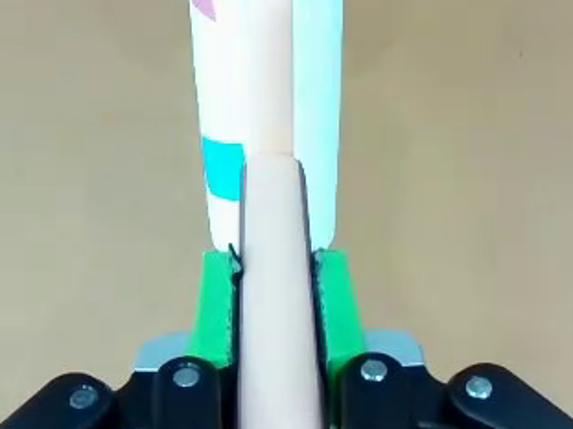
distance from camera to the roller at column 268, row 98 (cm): 16.4
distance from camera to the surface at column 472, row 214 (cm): 37.3
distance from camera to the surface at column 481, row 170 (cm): 36.2
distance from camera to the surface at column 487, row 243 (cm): 38.0
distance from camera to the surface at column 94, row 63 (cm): 34.6
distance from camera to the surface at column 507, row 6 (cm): 32.5
